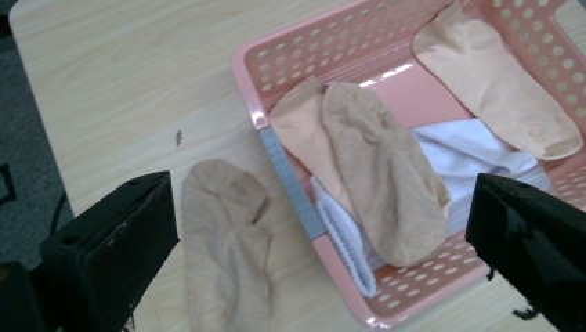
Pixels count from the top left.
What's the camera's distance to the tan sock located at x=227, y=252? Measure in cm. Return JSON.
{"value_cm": 26.4}
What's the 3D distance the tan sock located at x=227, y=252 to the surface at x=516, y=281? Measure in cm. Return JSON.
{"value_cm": 22.6}
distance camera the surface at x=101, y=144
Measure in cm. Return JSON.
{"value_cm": 28.3}
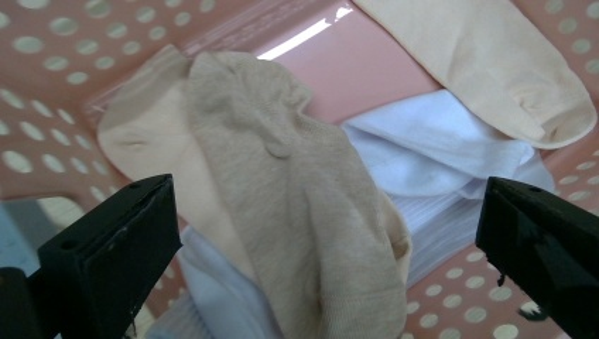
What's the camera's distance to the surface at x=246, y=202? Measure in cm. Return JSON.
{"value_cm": 16.0}
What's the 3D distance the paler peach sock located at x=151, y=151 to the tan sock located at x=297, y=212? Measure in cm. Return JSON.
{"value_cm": 8.6}
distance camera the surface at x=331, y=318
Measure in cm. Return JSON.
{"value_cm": 13.1}
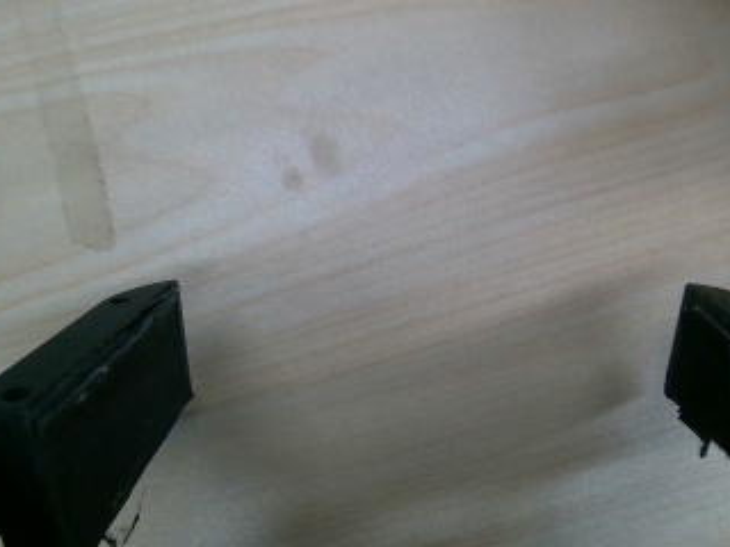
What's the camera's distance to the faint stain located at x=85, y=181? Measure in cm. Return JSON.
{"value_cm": 11.0}
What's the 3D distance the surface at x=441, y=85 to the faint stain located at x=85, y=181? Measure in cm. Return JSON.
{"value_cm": 8.2}
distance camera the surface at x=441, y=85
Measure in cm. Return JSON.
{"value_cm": 11.2}
